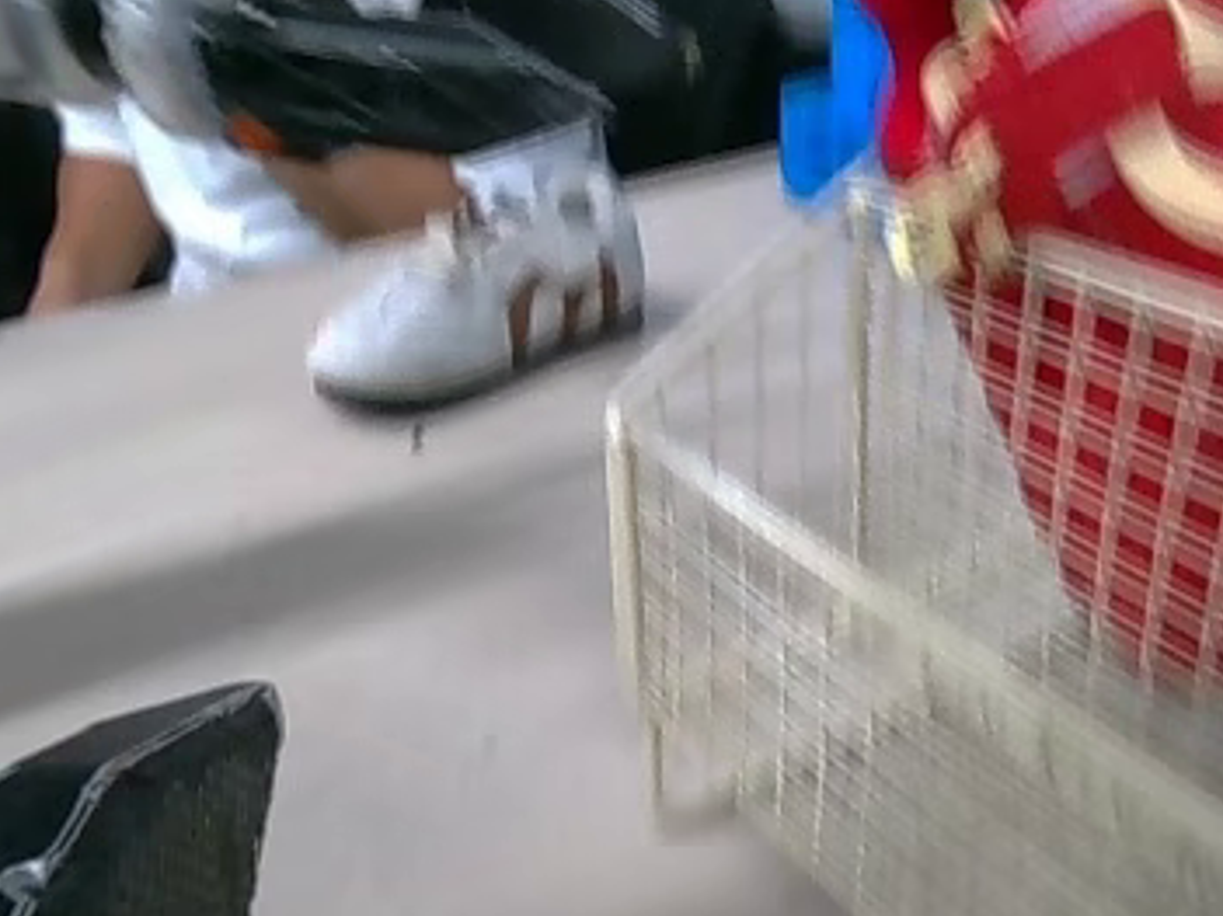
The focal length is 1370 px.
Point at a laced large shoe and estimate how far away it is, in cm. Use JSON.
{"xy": [513, 287], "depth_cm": 53.9}
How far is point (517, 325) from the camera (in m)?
0.542
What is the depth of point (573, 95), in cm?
29.8
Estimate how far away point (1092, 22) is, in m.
0.243
